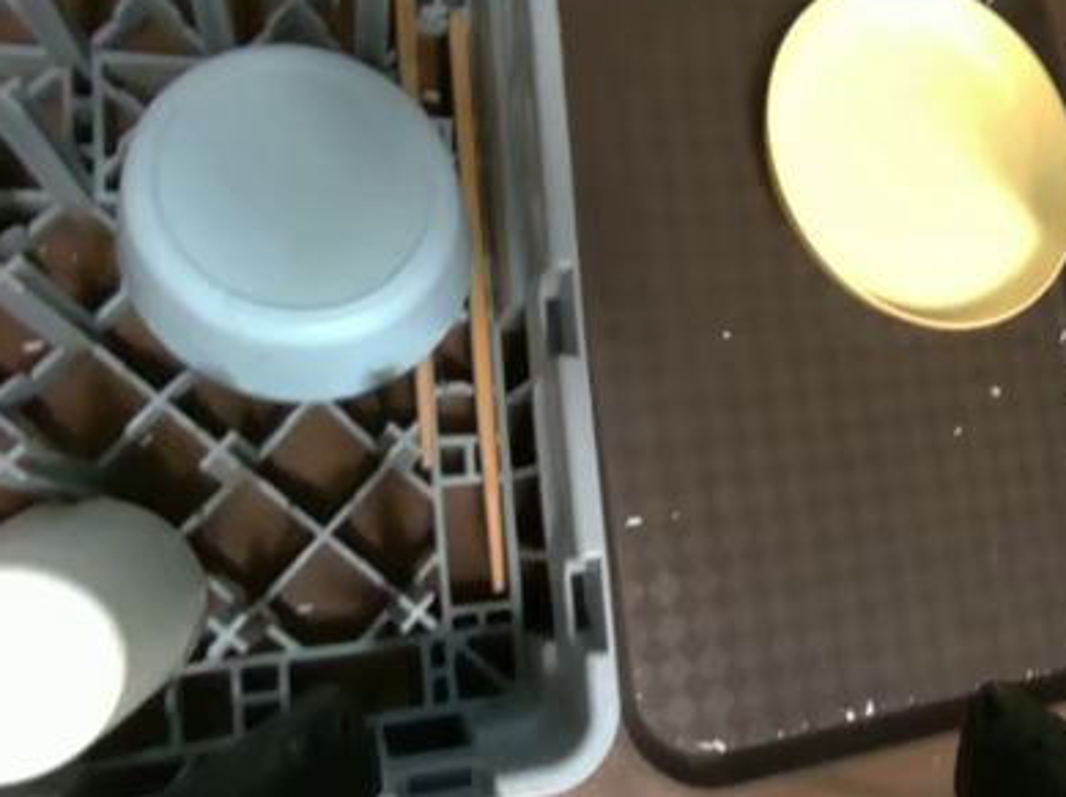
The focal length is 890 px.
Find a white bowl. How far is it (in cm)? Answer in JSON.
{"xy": [291, 234], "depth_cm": 26.8}
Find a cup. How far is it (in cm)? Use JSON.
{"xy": [47, 631], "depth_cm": 22.6}
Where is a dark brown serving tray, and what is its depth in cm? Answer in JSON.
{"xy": [875, 521], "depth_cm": 42.6}
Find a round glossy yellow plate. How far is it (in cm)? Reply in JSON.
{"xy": [924, 152], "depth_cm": 46.3}
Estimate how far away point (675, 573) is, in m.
0.390
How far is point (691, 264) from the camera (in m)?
0.413
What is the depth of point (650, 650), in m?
0.382
